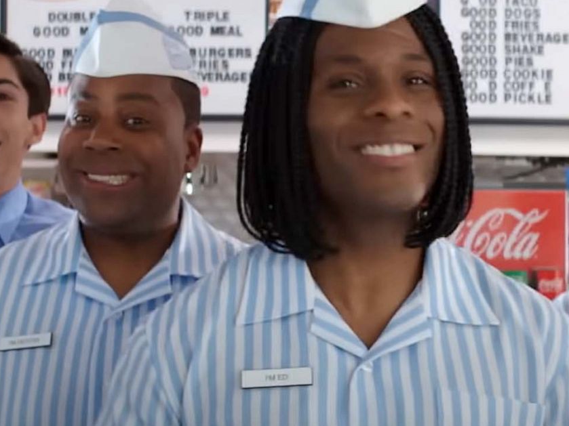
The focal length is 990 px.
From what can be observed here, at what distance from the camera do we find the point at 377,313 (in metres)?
1.03

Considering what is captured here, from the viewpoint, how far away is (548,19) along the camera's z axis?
2.81 metres

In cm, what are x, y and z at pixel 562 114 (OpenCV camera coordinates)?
(81, -29, 281)

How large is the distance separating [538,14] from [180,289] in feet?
6.06

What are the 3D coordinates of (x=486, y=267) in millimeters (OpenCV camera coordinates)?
(221, 59, 1066)

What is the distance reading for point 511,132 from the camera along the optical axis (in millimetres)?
2848

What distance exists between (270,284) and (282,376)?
101 millimetres

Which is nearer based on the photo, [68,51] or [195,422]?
[195,422]

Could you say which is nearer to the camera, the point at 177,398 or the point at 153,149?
the point at 177,398

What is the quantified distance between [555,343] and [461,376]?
4.1 inches

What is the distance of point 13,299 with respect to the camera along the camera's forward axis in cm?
134

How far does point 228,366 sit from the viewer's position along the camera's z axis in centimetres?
99

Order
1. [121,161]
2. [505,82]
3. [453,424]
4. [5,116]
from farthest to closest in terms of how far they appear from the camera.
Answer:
[505,82]
[5,116]
[121,161]
[453,424]

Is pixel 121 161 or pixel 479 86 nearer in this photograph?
pixel 121 161

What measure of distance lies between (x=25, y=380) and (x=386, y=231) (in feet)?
1.78

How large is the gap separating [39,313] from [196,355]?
42 cm

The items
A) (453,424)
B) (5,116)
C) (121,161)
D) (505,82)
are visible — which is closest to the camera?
(453,424)

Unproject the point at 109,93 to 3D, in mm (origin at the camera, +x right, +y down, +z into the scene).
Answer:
(-228, -156, 1318)

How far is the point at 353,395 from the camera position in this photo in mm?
961

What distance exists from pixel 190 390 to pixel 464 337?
11.0 inches

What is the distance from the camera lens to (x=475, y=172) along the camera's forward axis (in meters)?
2.80

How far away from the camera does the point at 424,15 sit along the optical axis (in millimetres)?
1025

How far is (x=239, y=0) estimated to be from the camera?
2.85 meters
